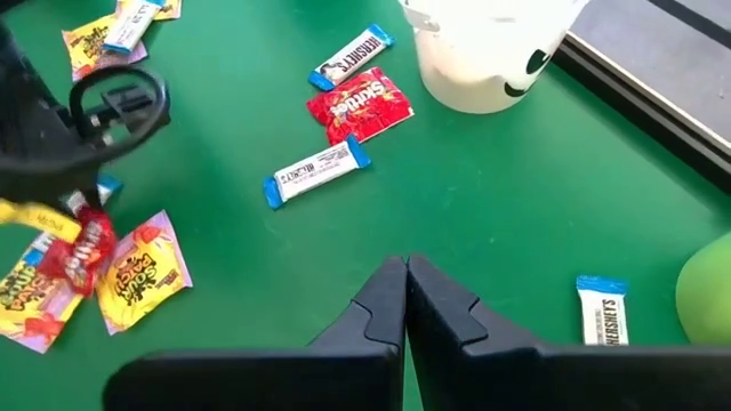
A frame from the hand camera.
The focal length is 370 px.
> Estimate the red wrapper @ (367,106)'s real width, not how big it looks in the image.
Roughly 77 millimetres
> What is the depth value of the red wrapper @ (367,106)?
Roughly 350 millimetres
